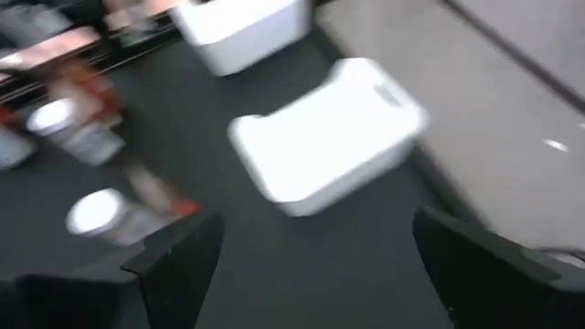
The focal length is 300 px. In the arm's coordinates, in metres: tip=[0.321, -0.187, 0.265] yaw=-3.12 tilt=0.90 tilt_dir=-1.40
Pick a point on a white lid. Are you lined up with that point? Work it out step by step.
White lid: pixel (98, 210)
Spot straight below the gripper: (345, 300)
Gap right in the picture ≈ -0.257 m
Gap up in the picture ≈ 0.081 m
Picture right, in the arm's axes = (cos(yaw), sin(yaw)) = (cos(-3.12), sin(-3.12)) = (-1.000, -0.022)
Picture up, in the arm's axes = (-sin(yaw), cos(yaw)) = (0.022, -1.000)
Move = gap right × picture right + gap up × picture up = -0.257 × (-1.000, -0.022) + 0.081 × (0.022, -1.000) = (0.259, -0.075) m
New position = tip + move = (0.321, -0.187) + (0.259, -0.075) = (0.580, -0.262) m
Length of the move = √(0.259² + (-0.075)²) = 0.270 m
Lined up (within 0.02 m)? 0.270 ≥ 0.02, so no
